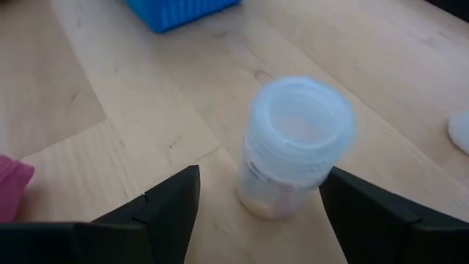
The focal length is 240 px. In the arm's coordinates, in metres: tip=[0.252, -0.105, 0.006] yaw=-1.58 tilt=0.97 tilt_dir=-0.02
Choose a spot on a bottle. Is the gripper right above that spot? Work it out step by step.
Bottle: at (294, 147)
Spot straight below the gripper: (258, 172)
Gap right in the image ~ 0.006 m
Gap up in the image ~ -0.012 m (measured parallel to the ground, though from here the point appears above the landing spot)
Image right, in the arm's axes = (cos(yaw), sin(yaw)) = (cos(-1.58), sin(-1.58)) = (-0.009, -1.000)
Image up, in the arm's axes = (-sin(yaw), cos(yaw)) = (1.000, -0.009)
Move = gap right * image right + gap up * image up = 0.006 * (-0.009, -1.000) + (-0.012) * (1.000, -0.009) = (-0.012, -0.006) m
Target = tip + move = (0.252, -0.105) + (-0.012, -0.006) = (0.240, -0.111) m
Distance to move = sqrt((-0.012)**2 + (-0.006)**2) = 0.013 m
Lined up (within 0.02 m)? 0.013 < 0.02, so yes
